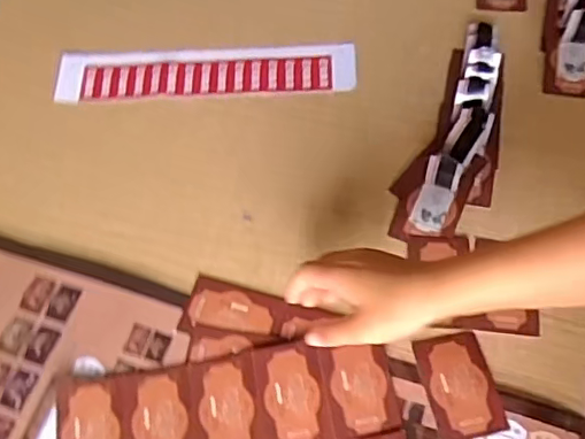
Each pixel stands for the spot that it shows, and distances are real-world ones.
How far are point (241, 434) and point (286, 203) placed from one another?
0.211 meters

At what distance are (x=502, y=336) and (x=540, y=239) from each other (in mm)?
170

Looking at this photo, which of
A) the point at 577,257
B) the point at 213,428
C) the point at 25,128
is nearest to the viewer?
the point at 577,257

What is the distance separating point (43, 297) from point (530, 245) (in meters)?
0.424

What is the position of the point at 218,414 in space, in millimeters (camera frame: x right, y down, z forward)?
(-60, 158, 524)

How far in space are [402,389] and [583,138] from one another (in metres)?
0.314

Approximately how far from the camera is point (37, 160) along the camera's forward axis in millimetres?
648

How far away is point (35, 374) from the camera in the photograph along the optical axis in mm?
553

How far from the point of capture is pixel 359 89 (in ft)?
2.184

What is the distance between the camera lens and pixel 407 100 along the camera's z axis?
2.182 ft

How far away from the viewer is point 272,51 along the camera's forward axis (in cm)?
69.7

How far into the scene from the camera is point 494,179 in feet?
1.980

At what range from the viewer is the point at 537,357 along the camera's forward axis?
52.6 centimetres

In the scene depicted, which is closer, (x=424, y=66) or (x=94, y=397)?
(x=94, y=397)

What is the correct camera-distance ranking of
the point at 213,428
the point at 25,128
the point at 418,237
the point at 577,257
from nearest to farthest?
1. the point at 577,257
2. the point at 213,428
3. the point at 418,237
4. the point at 25,128

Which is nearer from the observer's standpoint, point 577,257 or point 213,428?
point 577,257

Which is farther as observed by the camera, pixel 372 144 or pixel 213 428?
pixel 372 144

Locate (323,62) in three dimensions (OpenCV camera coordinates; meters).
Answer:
(0.033, -0.168, 0.688)

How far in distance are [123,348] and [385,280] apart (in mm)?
252

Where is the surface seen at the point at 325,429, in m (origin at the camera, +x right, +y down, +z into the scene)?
(0.026, 0.166, 0.509)

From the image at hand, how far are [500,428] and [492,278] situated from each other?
0.548 feet

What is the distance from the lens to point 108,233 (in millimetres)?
612

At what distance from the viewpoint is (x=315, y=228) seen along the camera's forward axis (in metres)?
0.596
